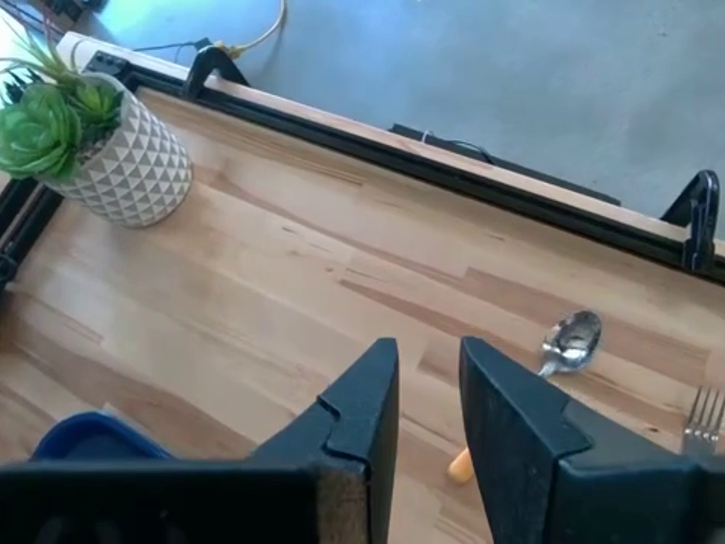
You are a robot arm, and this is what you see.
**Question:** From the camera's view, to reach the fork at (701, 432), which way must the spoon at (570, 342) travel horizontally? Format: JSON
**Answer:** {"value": "right"}

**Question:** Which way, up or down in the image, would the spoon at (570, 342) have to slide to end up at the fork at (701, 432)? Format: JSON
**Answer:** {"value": "down"}

